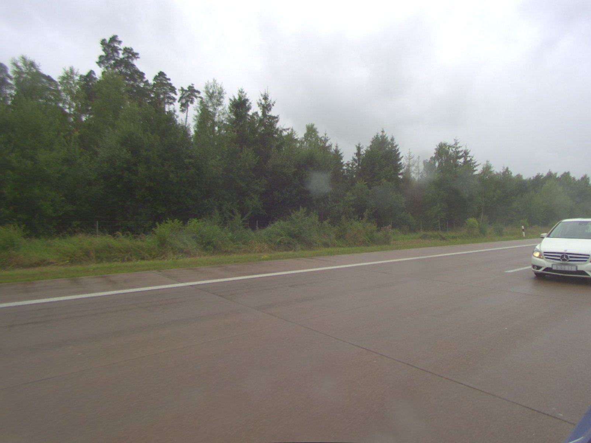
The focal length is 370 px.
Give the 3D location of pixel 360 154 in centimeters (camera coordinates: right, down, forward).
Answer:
(762, -759, 4265)

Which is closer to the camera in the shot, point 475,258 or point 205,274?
point 205,274

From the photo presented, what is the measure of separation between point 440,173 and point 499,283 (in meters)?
41.1

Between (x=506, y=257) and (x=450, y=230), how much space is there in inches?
1154

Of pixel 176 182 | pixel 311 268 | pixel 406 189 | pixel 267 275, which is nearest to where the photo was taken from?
pixel 267 275

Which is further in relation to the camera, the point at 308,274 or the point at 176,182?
the point at 176,182

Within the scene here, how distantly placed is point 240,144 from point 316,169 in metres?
6.65

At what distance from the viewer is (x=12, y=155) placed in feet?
59.4

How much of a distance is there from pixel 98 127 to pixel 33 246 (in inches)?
667

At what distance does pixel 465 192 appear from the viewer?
43.4m

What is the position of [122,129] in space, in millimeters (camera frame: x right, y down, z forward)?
(-11331, -5824, 24591)

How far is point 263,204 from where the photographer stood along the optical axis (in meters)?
29.5

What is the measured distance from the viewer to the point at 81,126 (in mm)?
28912

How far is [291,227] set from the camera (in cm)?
2377

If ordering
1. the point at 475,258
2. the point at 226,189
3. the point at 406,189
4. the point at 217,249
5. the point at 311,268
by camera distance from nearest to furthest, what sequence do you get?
the point at 311,268 → the point at 475,258 → the point at 217,249 → the point at 226,189 → the point at 406,189

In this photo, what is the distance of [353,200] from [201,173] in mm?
19000

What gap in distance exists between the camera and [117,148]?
78.1 ft

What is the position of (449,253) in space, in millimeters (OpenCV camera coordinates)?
(6609, 1316, 15431)

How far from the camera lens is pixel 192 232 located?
20752 millimetres

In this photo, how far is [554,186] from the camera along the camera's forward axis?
221 feet

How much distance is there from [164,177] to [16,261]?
474 inches

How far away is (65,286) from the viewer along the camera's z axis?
8.25 meters

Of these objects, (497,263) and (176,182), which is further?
(176,182)
